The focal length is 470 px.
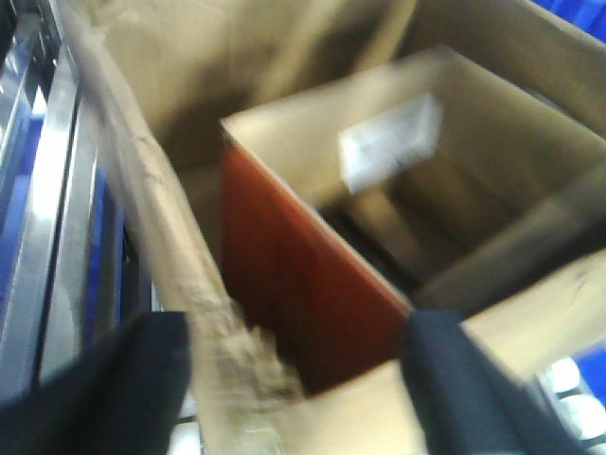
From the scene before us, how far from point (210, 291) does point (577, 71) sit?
1.077ft

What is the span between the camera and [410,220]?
0.453 metres

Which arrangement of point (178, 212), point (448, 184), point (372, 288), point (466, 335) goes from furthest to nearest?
point (448, 184) → point (372, 288) → point (178, 212) → point (466, 335)

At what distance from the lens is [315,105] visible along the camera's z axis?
31.4 centimetres

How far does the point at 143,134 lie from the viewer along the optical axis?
0.180 metres

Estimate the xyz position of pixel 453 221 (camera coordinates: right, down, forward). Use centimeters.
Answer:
(14.9, 1.4, 43.4)

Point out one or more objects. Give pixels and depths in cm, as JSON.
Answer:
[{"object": "smaller box", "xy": [379, 217], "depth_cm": 45.2}]

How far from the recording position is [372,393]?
0.480 ft

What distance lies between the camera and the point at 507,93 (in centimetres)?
36.3

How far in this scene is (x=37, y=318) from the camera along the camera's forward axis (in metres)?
0.330

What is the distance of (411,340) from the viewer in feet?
0.308

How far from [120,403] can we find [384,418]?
121 mm

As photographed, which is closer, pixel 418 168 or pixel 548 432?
pixel 548 432

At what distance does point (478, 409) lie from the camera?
0.074 m

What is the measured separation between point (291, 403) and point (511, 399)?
0.209 ft

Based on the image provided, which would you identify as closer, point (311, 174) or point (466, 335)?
point (466, 335)

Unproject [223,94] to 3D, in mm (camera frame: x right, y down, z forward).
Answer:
(-61, -100, 417)

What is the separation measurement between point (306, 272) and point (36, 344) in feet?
0.646
